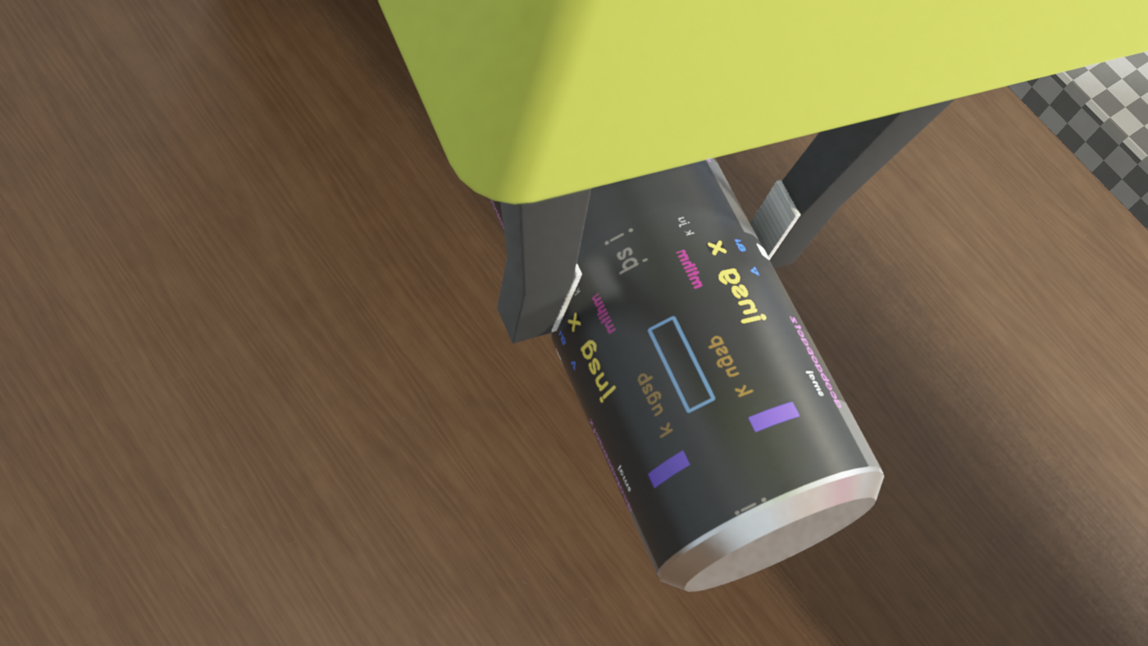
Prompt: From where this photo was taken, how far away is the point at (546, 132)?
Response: 6.4 inches

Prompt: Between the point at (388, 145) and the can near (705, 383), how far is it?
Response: 46.1 inches

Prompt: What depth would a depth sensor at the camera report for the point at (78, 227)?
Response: 49.7 inches

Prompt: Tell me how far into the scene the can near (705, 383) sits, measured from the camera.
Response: 10.2 inches

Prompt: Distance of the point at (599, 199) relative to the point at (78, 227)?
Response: 43.6 inches

